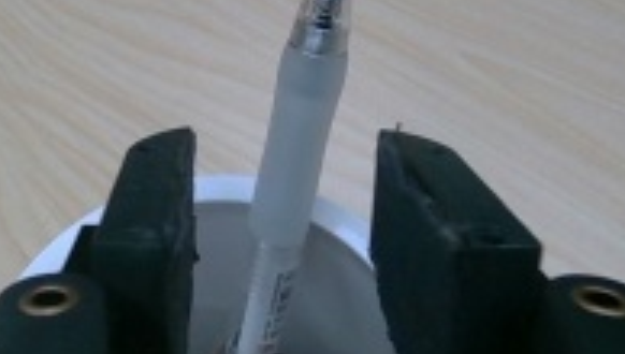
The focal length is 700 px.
Looking through the camera, the cup near <346, 223> is about 12.7cm away.
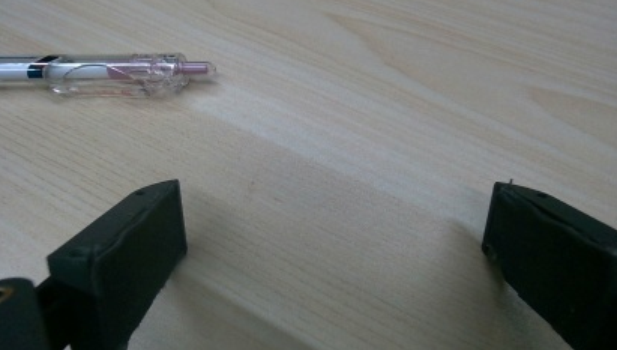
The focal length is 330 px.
Looking through the camera, the pen near <99, 72> is about 11.7cm away.
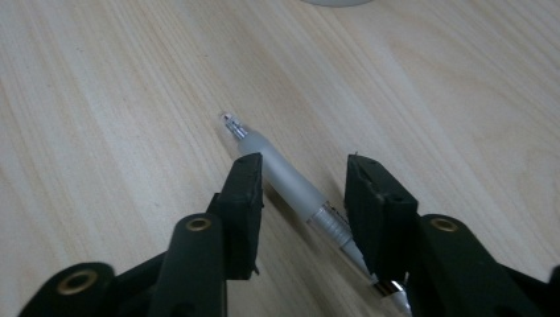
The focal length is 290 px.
Looking through the camera, the spot at <227, 33> is about 13.7cm away.
